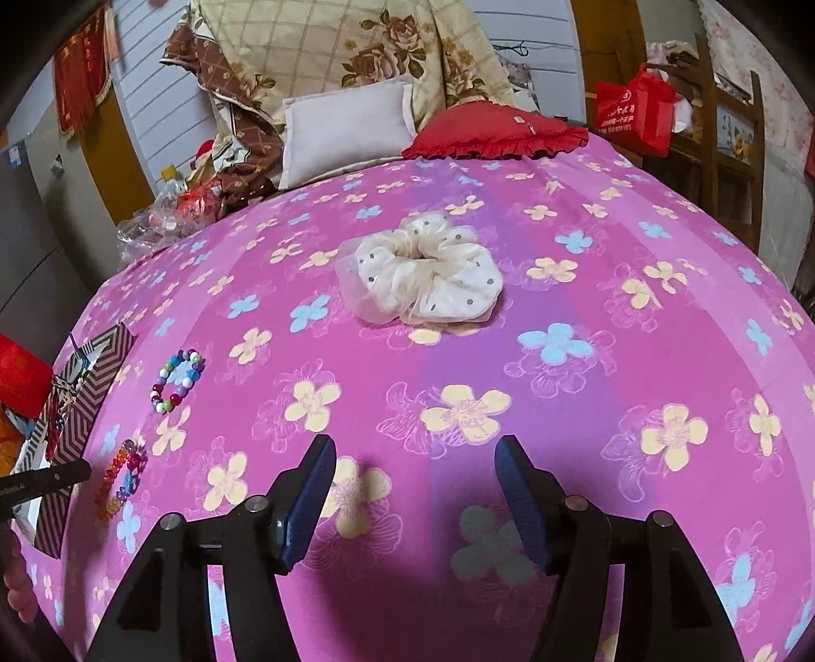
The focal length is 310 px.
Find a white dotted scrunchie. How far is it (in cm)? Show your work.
Pixel: (423, 270)
Edges: (337, 276), (495, 263)
Apparent size = √((495 − 337)² + (276 − 263)²) = 159 px
True size ≈ 11.1 cm
Depth = focal length × true size ÷ apparent size = 310 × 11.1 ÷ 159 = 21.6 cm
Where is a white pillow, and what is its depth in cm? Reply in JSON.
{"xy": [347, 133], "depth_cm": 68.8}
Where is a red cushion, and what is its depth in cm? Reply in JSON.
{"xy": [499, 135], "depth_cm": 46.4}
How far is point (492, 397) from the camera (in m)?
0.162
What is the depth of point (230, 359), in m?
0.231
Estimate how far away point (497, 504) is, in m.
0.124
